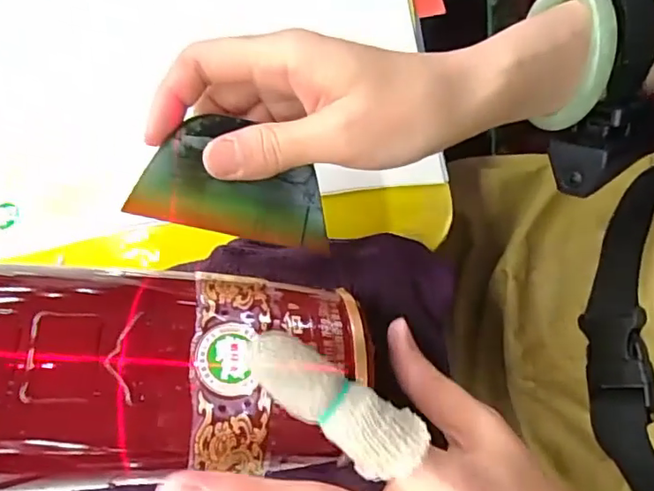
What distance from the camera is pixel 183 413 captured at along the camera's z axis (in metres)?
0.202

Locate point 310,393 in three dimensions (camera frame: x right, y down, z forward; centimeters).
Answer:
(-0.6, 5.2, 19.6)

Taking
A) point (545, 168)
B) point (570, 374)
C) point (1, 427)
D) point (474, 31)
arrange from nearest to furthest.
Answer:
1. point (1, 427)
2. point (570, 374)
3. point (545, 168)
4. point (474, 31)

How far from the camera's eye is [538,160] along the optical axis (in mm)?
456

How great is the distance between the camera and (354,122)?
231 millimetres

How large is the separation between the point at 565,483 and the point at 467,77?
25.2 cm

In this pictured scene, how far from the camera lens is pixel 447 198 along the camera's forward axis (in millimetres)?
334

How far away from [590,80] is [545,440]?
21.5 cm

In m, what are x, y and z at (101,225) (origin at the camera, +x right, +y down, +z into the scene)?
(-0.133, -0.012, 0.332)

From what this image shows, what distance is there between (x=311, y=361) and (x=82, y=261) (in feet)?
0.614

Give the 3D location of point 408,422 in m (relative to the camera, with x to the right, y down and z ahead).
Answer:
(0.029, 0.064, 0.202)

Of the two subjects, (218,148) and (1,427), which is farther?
(218,148)

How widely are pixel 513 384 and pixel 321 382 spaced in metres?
0.202

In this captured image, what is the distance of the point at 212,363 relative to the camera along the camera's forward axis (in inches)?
7.77

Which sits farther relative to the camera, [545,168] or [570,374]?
[545,168]

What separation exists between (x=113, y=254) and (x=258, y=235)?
11.5 cm

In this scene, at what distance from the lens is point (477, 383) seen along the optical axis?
401 millimetres

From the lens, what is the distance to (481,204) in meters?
0.432

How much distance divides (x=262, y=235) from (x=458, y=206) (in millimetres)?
218

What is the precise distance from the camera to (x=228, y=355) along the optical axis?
0.655 ft

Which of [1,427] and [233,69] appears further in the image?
[233,69]

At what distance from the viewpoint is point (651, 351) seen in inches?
12.21

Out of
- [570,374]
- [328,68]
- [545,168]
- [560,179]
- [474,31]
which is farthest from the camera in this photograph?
[474,31]
